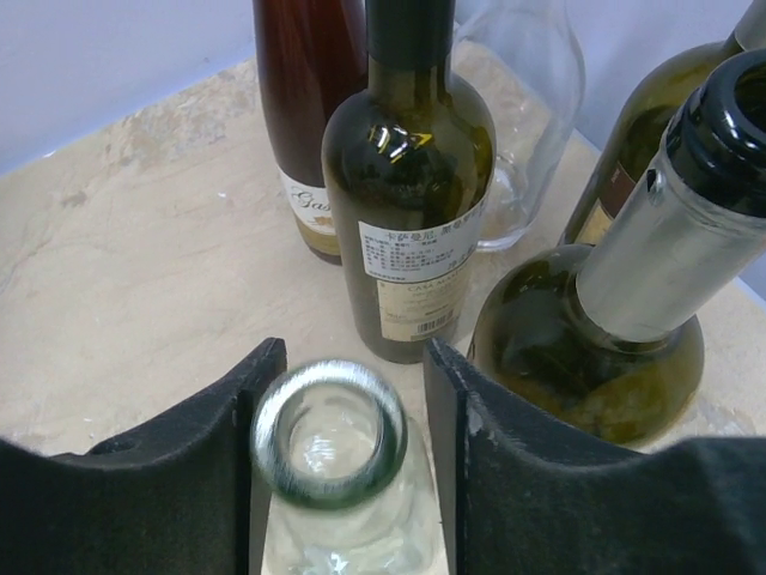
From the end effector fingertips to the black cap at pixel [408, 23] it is 3.9 inches.
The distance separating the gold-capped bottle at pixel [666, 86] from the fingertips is 6.6 inches.
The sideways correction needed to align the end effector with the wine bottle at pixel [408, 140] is 0.8 inches to the right.
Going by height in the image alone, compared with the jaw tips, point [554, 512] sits lower.
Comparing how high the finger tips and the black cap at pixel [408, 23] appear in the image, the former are lower.
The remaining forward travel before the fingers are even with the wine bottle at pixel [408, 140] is 3.2 inches.
